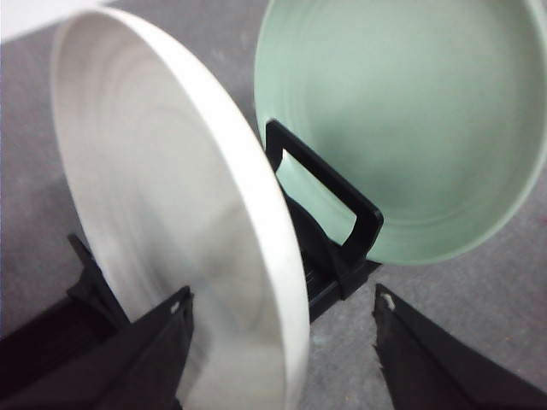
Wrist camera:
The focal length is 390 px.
Is the spot at (370, 172) further away from the camera than the white plate located at (170, 213)? (Y/N)
Y
Is the spot at (111, 77) further away from the camera than the spot at (135, 365)? (Y/N)
Y
Is the spot at (91, 81) further away from the camera than the spot at (114, 179)? (Y/N)
N
Is the spot at (65, 327) further away from the camera than the spot at (188, 147)? (Y/N)
Y
